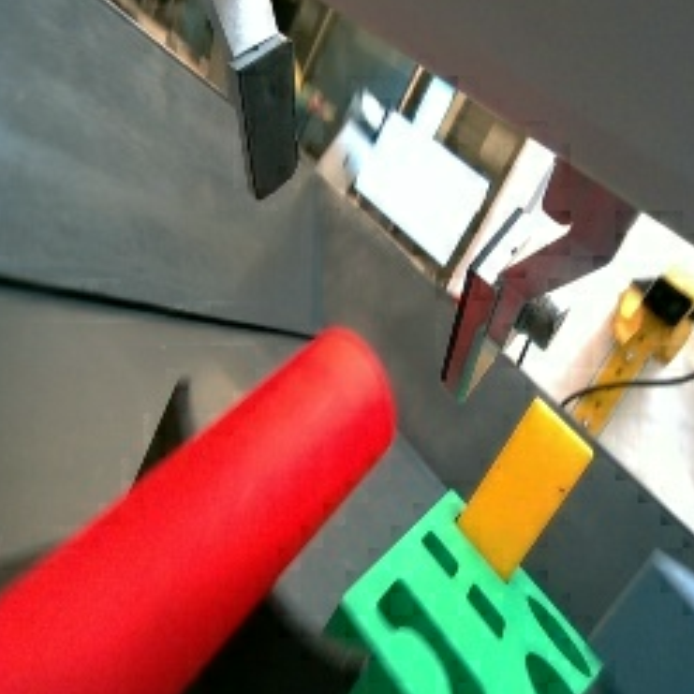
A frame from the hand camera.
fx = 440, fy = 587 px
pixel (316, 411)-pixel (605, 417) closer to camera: pixel (316, 411)
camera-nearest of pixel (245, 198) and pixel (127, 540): pixel (127, 540)
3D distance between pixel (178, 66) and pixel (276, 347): 250 mm
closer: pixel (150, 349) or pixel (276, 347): pixel (150, 349)
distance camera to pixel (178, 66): 449 mm
